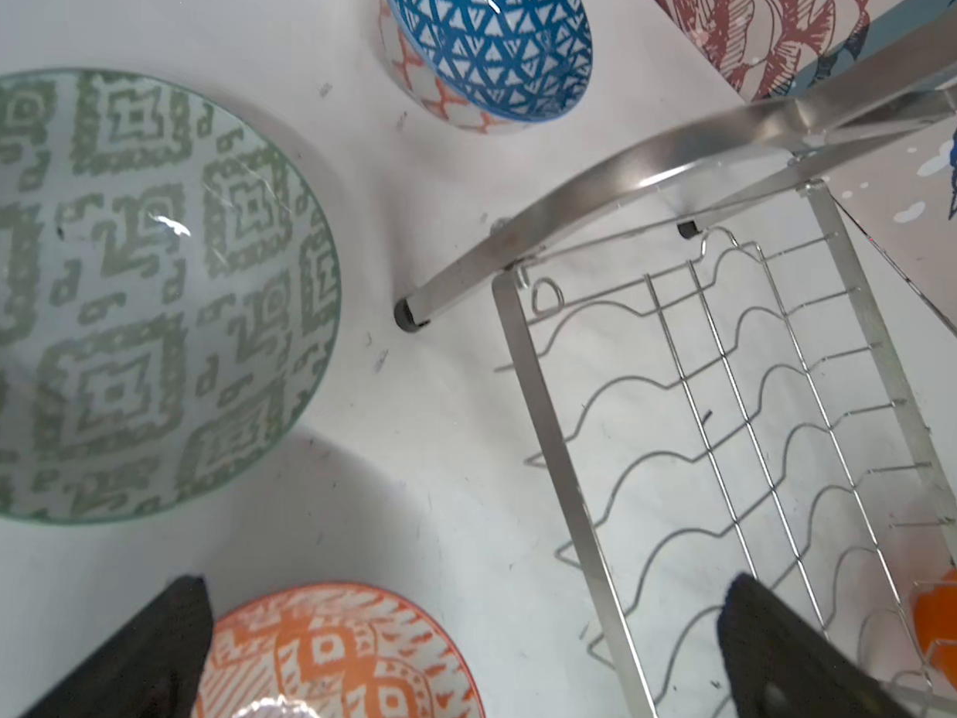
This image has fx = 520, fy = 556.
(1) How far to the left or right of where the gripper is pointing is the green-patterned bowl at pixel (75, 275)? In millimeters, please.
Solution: Left: 128 mm
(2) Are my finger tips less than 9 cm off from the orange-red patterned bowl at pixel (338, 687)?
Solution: No
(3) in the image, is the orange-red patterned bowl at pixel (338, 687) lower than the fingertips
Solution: Yes
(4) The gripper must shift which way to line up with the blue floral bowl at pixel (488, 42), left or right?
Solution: Right
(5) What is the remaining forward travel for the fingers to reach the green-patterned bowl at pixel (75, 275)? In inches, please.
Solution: About 3.9 in
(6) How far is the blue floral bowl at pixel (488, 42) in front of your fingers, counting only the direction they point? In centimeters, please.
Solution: About 26.1 cm
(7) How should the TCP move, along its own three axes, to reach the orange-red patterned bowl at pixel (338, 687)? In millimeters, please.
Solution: Left: 43 mm, then down: 112 mm, then forward: 48 mm
